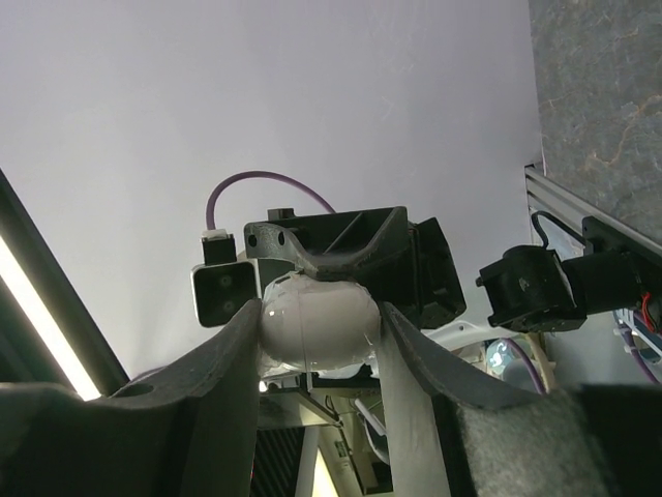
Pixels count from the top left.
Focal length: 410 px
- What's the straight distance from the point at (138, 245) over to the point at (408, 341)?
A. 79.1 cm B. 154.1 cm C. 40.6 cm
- A. 79.1 cm
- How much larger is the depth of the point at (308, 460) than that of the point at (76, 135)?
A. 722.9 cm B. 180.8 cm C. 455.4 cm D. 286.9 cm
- C. 455.4 cm
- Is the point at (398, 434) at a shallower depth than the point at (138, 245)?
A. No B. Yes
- B. Yes
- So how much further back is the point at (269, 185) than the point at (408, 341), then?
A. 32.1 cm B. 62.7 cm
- B. 62.7 cm
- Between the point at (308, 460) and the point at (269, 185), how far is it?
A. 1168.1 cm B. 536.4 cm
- B. 536.4 cm
